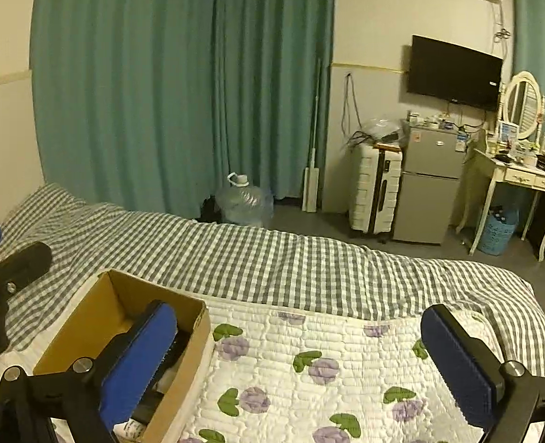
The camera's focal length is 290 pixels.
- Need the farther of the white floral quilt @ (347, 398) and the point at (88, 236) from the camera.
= point at (88, 236)
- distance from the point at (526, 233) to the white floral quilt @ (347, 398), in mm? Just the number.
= 2534
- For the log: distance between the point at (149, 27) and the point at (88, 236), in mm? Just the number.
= 1280
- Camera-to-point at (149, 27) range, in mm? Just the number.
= 1268
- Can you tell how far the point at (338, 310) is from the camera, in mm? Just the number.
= 473
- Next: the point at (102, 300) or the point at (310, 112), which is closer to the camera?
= point at (102, 300)
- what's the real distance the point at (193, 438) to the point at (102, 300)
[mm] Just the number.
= 249
